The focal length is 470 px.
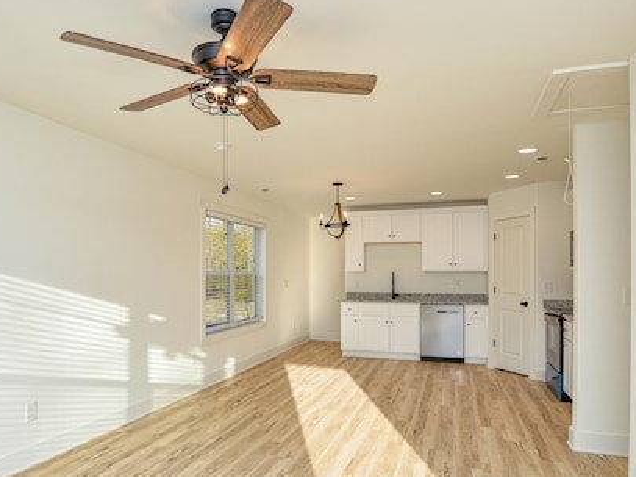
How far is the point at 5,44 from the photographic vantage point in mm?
2150

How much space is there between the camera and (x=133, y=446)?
128 inches

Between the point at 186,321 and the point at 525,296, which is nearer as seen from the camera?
the point at 186,321

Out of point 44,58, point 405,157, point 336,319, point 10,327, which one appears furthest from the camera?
point 336,319

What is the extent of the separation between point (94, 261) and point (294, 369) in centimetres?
335

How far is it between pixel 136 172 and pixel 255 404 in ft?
8.01

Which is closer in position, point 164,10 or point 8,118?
point 164,10

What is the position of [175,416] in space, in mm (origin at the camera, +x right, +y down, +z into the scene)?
(-1271, 1589, 3960)

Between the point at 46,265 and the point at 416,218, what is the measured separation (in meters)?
5.49

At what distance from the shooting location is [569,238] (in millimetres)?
5770

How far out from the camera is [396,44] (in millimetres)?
2318

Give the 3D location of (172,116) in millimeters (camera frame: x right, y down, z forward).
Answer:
(-1000, -824, 3181)

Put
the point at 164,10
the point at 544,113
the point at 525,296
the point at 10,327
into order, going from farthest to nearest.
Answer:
1. the point at 525,296
2. the point at 544,113
3. the point at 10,327
4. the point at 164,10

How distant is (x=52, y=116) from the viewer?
311cm

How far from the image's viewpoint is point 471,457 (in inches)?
128

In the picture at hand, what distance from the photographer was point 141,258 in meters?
4.07

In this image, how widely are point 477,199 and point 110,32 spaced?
591 cm

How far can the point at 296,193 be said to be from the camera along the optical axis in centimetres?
614

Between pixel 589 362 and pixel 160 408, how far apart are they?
3.52m

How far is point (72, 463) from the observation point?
9.61 ft

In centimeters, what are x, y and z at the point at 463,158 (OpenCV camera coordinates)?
(133, -73, 458)

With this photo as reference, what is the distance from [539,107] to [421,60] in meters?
1.15

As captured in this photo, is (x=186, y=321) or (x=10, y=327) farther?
(x=186, y=321)
